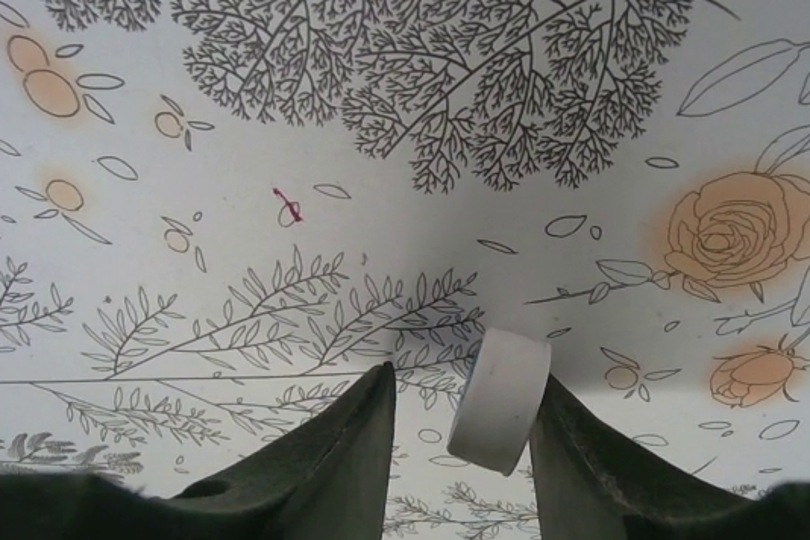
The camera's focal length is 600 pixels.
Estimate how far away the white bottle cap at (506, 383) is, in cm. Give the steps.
Actual span ~ 3.0 cm
Edge pixels: (477, 464), (523, 337)
Span in pixels = sqrt((523 - 477)**2 + (464 - 337)**2) = 135 px
Depth = focal length * actual span / span in pixels = 600 * 3.0 / 135 = 13.3 cm
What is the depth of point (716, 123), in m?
0.107
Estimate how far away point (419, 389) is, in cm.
15.6
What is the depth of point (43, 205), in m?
0.138
